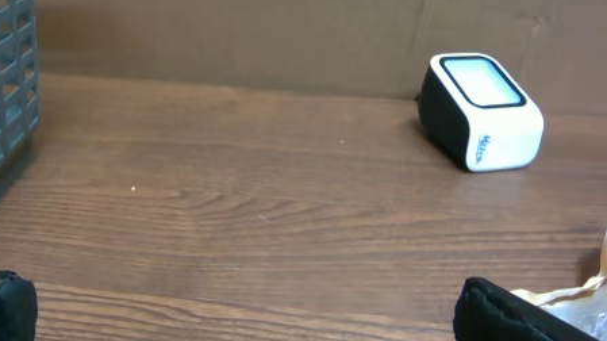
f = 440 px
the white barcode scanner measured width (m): 0.103
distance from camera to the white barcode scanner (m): 0.436
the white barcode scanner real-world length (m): 0.146
